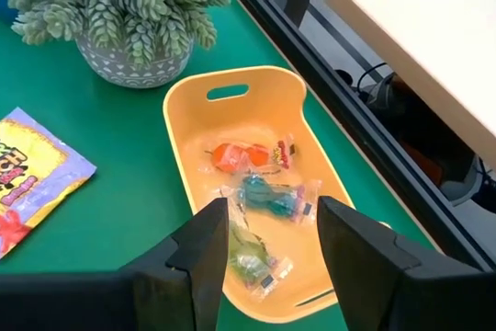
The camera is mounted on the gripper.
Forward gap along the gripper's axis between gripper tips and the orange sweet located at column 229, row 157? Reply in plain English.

In the pointing direction, the distance still to close between the jaws and the orange sweet located at column 229, row 157 is 12.7 cm.

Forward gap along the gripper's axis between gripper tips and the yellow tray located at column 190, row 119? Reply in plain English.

In the pointing direction, the distance still to close between the jaws and the yellow tray located at column 190, row 119 is 12.4 cm.

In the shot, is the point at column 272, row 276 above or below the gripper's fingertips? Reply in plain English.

The point at column 272, row 276 appears below the gripper's fingertips in the shot.

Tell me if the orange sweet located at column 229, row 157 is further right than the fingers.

no

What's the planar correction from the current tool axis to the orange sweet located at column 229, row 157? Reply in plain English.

Aligning the claw with the orange sweet located at column 229, row 157 in the gripper's frame takes 2.2 cm to the left and 2.2 cm down.

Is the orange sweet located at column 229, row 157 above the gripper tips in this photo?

Yes.

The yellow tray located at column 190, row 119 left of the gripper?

yes

